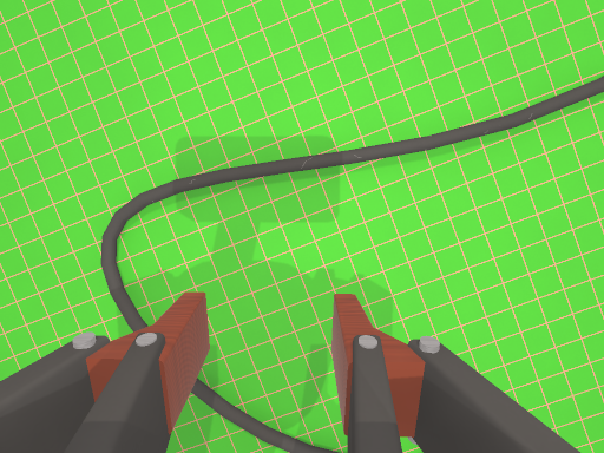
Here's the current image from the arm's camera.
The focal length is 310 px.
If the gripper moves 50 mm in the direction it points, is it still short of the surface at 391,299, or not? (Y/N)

N

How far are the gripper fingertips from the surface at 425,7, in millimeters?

I'd put it at 148 mm.

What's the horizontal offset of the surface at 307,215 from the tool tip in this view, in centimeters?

It's 1.4 cm to the right.

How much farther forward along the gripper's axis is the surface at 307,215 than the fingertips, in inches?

Looks like 1.7 in.

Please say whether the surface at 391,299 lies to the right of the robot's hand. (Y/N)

Y

